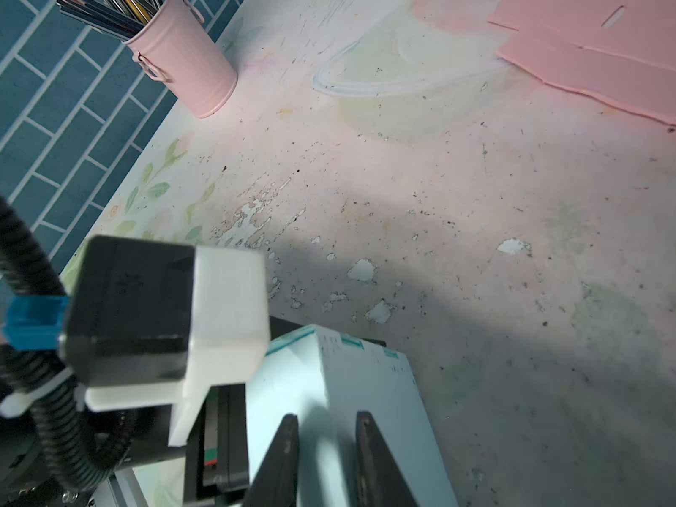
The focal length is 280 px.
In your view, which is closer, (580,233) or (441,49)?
(580,233)

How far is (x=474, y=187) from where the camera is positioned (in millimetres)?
217

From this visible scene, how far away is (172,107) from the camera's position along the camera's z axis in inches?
19.98

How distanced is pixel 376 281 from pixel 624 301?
137mm

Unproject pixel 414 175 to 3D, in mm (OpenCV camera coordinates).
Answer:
(63, -59, 242)

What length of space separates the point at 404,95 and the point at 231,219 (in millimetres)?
215

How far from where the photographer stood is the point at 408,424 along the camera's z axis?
14.1 centimetres

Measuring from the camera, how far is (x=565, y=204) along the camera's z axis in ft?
0.620

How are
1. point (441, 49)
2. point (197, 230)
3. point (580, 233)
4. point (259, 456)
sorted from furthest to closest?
point (197, 230) > point (441, 49) > point (580, 233) > point (259, 456)

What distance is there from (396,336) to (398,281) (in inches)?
1.49

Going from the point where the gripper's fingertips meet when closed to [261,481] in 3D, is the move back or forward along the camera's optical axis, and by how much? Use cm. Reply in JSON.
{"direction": "back", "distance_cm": 2.8}

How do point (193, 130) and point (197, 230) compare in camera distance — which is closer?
point (197, 230)

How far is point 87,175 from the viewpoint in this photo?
0.487 metres

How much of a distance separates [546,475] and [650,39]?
0.267 m

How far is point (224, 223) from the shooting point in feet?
1.059

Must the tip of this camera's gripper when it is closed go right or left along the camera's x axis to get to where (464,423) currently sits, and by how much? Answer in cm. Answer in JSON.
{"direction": "right", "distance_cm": 7.8}

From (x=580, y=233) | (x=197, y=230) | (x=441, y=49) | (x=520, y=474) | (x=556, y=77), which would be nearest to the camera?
(x=520, y=474)

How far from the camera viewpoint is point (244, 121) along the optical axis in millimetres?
386

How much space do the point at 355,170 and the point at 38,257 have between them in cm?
23.2

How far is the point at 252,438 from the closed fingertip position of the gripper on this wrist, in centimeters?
3.4

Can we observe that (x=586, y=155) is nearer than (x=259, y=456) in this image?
No

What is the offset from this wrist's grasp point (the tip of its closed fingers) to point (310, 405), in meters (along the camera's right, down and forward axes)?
(-0.004, -0.006, 0.003)

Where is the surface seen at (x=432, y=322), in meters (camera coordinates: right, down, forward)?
(0.063, 0.044, 0.192)

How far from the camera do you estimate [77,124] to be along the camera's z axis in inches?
18.01

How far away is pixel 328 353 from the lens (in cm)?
10.5

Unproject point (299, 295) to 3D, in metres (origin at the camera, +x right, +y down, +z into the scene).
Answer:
(-0.033, 0.034, 0.243)
